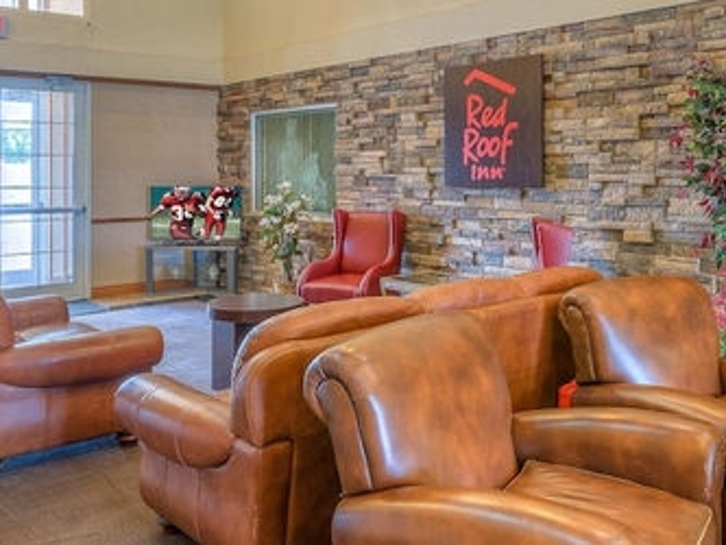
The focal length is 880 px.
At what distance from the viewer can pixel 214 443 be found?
2517mm

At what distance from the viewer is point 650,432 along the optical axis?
2218mm

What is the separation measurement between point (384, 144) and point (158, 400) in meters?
4.45

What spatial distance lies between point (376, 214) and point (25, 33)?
355cm

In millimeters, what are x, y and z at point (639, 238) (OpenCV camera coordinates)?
(1594, -194, 4944)

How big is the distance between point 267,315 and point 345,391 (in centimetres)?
273

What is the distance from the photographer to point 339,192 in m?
7.56

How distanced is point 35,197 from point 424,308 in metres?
6.42

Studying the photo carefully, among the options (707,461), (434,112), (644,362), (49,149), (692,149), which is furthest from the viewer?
(49,149)

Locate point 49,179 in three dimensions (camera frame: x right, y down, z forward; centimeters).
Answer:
(-285, -85, 833)

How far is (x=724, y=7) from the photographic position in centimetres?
445

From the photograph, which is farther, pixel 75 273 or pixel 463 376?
pixel 75 273

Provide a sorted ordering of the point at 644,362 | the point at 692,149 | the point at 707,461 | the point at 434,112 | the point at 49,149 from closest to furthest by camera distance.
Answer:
1. the point at 707,461
2. the point at 644,362
3. the point at 692,149
4. the point at 434,112
5. the point at 49,149

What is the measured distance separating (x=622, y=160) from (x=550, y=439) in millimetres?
3016

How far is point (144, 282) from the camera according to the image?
902 cm

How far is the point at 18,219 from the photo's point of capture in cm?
820

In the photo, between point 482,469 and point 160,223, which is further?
point 160,223

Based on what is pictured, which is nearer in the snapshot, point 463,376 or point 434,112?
point 463,376

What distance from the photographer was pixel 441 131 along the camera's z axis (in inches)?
251

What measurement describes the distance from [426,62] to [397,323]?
454 centimetres

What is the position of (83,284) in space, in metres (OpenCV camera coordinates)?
(-2.62, 0.11, 8.59)

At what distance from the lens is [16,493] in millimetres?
3494

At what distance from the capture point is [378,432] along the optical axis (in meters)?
1.96
